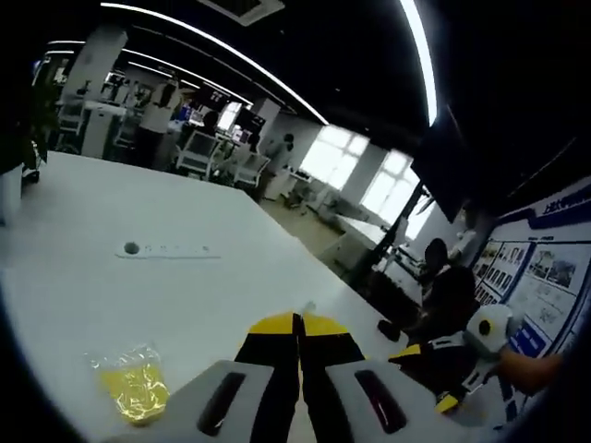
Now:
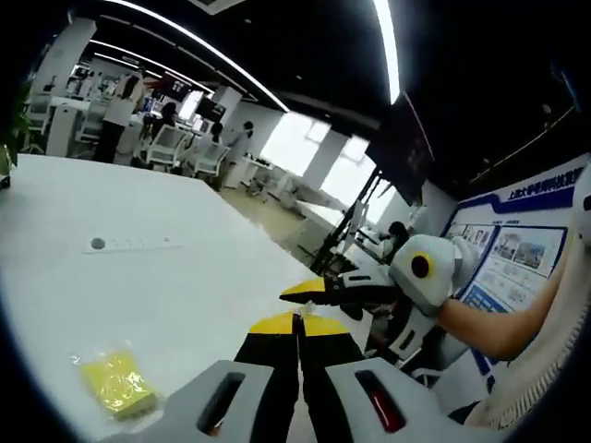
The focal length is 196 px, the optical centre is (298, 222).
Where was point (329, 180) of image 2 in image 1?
[368, 194]
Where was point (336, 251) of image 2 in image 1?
[378, 269]
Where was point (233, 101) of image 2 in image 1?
[271, 113]
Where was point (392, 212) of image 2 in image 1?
[432, 229]
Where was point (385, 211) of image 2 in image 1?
[424, 228]
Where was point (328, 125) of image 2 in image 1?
[367, 139]
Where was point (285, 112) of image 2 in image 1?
[324, 125]
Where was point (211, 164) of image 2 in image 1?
[251, 175]
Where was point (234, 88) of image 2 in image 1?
[272, 99]
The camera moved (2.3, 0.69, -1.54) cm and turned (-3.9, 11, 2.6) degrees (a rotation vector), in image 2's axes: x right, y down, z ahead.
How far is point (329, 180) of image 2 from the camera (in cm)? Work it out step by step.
Same point in image 1: (368, 194)
Lens distortion: small
With the camera's turn undone = (368, 194) rotated by (3.9, -11, -2.6) degrees = (327, 180)
Shift in x = 327 - 329 = -2 px, too small to triangulate
Estimated depth ~ 506.8 cm
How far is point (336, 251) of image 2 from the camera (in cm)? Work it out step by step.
Same point in image 1: (378, 269)
Lens distortion: too large to triangulate
Estimated depth ~ 87.7 cm
